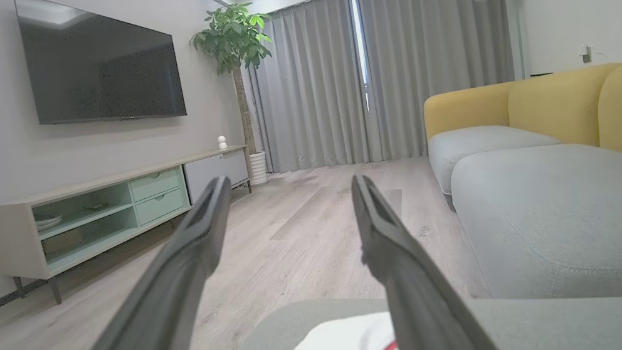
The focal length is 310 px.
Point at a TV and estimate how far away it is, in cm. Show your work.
Location: (100, 60)
Edges: (97, 14), (104, 120)
Size in pixels = √((104 - 97)² + (120 - 14)²) = 106 px
Physical size ≈ 72.2 cm
Distance from the camera = focal length · physical size / size in pixels = 310 · 72.2 / 106 = 211.2 cm
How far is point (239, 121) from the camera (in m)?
3.695
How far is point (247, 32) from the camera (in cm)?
319.0
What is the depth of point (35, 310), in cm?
137.8
